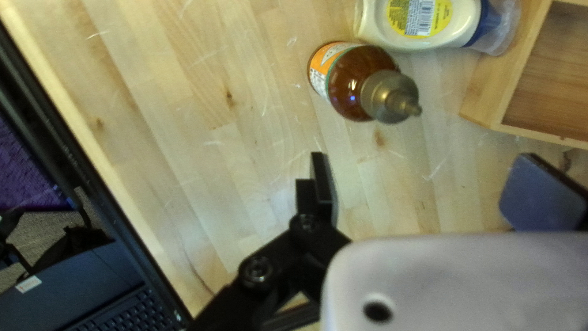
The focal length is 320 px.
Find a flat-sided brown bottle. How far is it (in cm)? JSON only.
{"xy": [356, 78], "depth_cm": 22.0}
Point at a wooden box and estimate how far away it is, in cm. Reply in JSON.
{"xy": [525, 100], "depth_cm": 36.1}
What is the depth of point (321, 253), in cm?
9.4
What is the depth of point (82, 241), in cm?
134.3
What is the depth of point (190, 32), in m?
0.306
